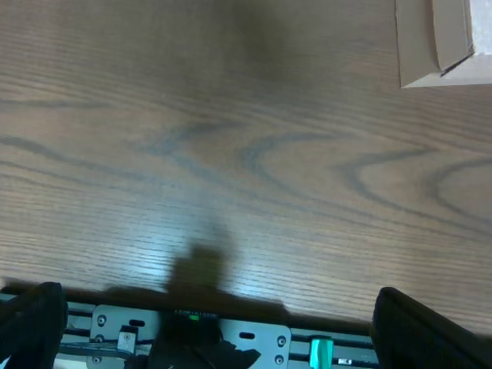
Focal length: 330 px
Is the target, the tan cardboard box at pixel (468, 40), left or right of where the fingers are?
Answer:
right
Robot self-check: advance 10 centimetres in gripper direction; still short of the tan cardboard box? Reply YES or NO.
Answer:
YES
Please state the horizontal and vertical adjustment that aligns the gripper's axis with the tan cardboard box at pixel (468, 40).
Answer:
right: 20.2 centimetres, up: 6.0 centimetres
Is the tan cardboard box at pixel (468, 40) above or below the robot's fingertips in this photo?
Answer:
above
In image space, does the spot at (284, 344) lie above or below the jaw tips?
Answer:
below
